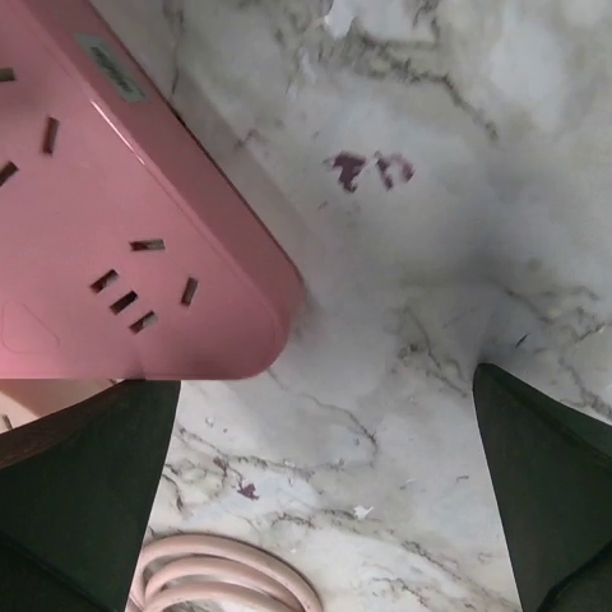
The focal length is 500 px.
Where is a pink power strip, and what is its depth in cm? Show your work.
Pixel: (102, 254)
Opposite edges: (119, 42), (119, 378)
Size in the image = 378 - 42 = 336 px
Actual size ≈ 8.0 cm
Distance from the camera = focal length · actual size / size in the image = 500 · 8.0 / 336 = 11.9 cm
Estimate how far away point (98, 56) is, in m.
0.104
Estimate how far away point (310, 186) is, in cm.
13.1
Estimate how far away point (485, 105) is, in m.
0.114
